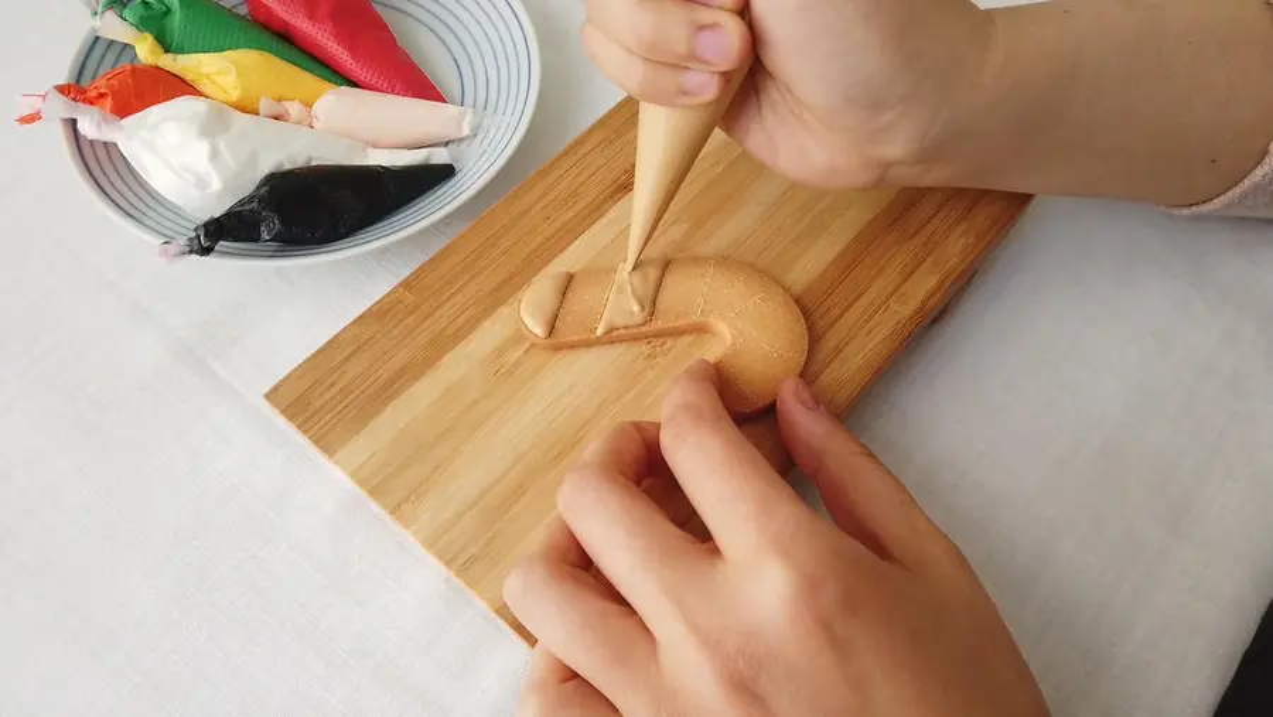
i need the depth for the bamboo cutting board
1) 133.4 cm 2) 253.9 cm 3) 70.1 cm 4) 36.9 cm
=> 4
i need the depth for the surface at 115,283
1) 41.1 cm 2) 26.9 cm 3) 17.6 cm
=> 1
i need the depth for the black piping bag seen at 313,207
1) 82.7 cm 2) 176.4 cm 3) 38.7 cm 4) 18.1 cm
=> 3
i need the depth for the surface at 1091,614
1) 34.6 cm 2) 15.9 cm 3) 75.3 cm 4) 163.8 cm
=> 1
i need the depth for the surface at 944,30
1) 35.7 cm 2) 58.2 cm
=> 1
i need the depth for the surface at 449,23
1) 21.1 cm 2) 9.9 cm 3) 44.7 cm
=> 3
